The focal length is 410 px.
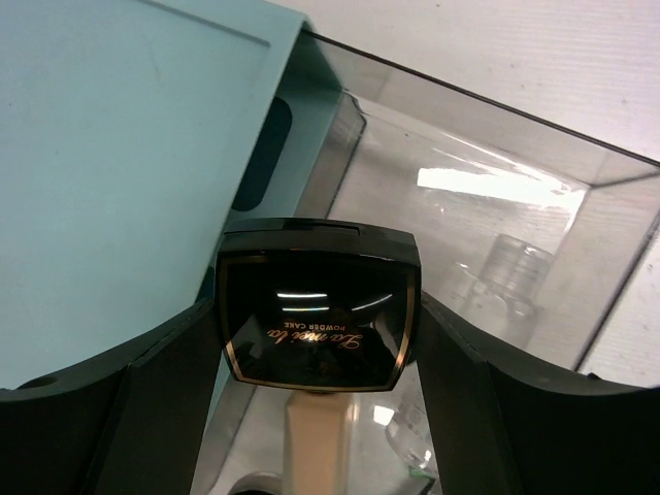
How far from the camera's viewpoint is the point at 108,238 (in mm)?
181

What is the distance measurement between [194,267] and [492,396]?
0.129 meters

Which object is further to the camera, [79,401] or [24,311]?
[24,311]

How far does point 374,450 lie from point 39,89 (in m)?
0.315

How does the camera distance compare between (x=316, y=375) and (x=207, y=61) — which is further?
(x=207, y=61)

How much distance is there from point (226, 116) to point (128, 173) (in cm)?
5.3

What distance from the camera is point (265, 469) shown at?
0.340 metres

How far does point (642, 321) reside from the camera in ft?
0.886

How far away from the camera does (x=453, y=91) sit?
16.0cm

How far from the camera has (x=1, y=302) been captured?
19.9 cm

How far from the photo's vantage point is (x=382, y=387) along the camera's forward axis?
13.4cm

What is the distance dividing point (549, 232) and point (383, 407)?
0.178m

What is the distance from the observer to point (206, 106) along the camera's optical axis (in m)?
0.166

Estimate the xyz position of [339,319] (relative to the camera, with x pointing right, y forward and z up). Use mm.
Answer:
(2, 126, -21)

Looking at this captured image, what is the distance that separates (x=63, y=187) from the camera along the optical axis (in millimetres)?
187

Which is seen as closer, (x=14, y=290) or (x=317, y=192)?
(x=14, y=290)

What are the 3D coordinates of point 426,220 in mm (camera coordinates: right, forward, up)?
(70, 302, 22)
